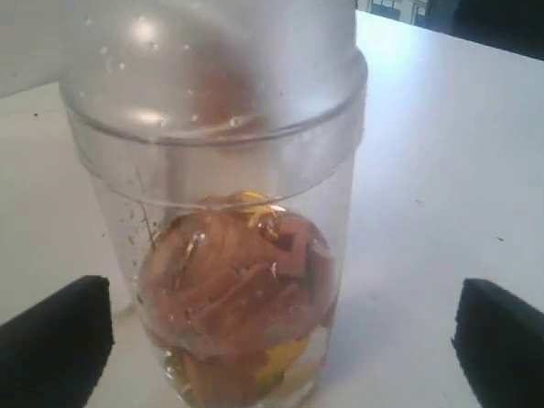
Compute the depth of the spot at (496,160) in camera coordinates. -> 0.359 m
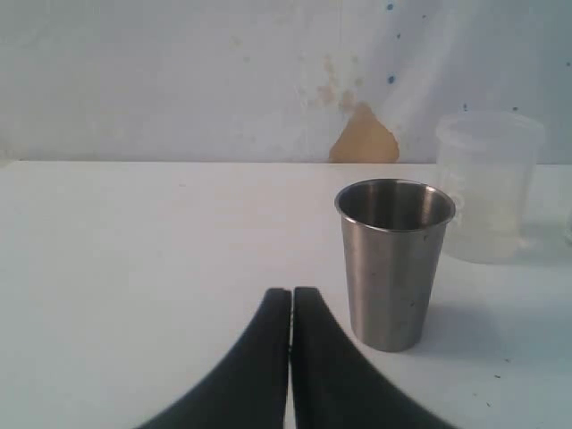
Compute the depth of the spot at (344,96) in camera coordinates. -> 0.646 m
